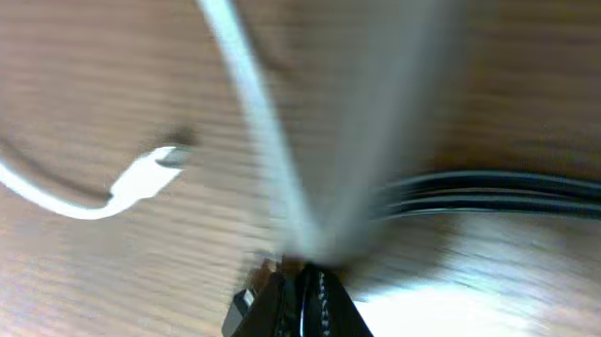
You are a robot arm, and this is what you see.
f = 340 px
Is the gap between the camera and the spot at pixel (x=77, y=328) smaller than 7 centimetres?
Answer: No.
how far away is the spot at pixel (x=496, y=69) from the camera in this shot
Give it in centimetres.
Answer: Its depth is about 6.6 centimetres.
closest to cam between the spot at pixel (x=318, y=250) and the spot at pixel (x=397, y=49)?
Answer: The spot at pixel (x=397, y=49) is closer to the camera.
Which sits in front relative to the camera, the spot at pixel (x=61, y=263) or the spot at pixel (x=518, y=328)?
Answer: The spot at pixel (x=518, y=328) is the nearer one.
